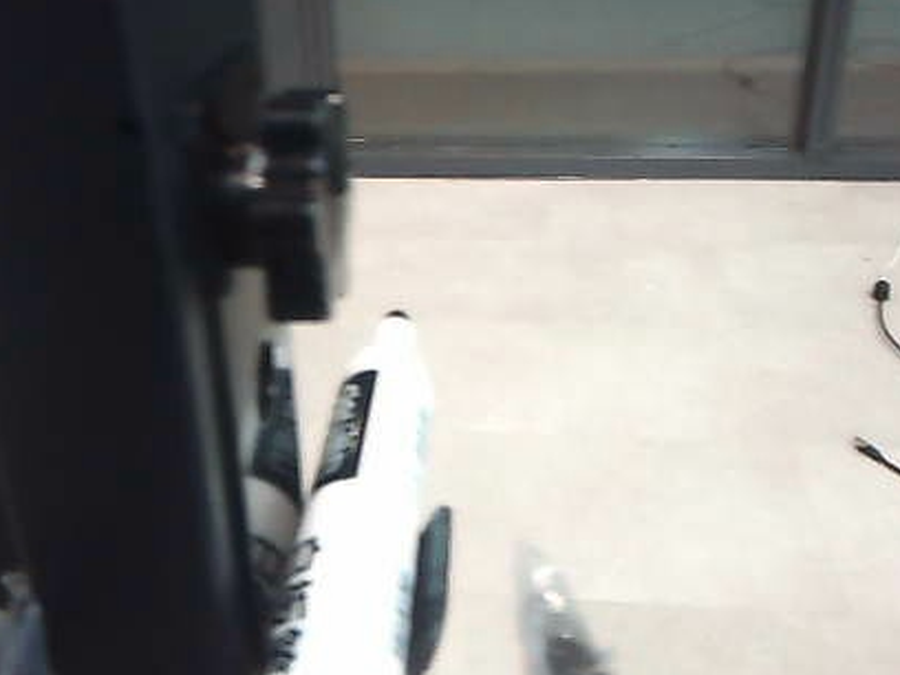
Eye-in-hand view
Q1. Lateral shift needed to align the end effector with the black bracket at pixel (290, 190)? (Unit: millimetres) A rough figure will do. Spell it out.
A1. Right by one millimetre.

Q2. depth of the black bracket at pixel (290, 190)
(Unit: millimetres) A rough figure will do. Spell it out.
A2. Eighty-eight millimetres.

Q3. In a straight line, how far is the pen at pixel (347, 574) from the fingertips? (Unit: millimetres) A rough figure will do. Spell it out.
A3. Sixteen millimetres.

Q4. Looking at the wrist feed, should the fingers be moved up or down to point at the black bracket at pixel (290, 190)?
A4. Up.

